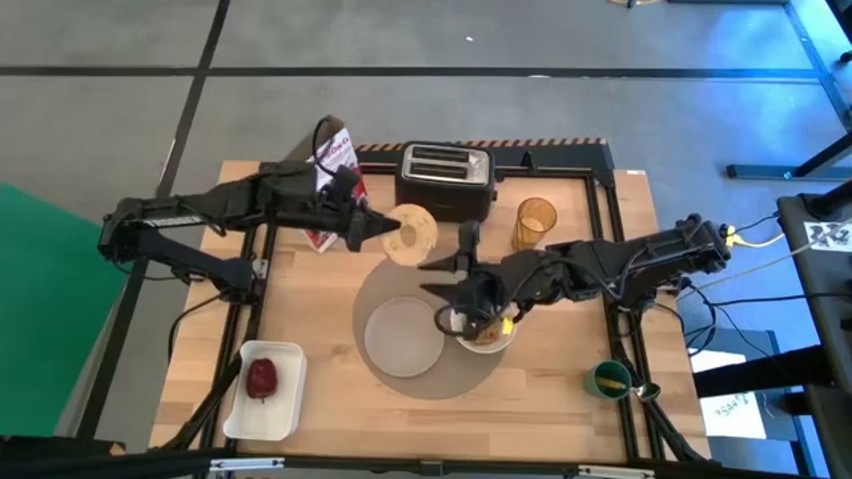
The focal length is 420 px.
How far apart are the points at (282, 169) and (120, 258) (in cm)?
36.3
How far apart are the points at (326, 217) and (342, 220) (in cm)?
2.5
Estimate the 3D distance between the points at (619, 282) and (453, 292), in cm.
46.3
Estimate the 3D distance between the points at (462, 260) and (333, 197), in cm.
22.5
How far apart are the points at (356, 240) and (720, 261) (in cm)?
55.8
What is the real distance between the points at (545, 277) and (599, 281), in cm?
11.0
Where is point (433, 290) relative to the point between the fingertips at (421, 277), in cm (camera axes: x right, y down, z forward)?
1.9, 2.0, -1.2
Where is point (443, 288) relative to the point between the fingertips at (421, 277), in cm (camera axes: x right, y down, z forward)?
3.7, 1.6, -0.8
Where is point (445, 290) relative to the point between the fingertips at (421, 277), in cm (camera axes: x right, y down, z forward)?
3.8, 2.0, -1.7
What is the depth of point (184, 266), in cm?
82.0
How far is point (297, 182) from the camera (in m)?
0.589
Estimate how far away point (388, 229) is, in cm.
72.1
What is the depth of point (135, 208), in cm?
65.2
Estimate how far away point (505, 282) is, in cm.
60.9
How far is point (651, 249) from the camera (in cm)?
60.4
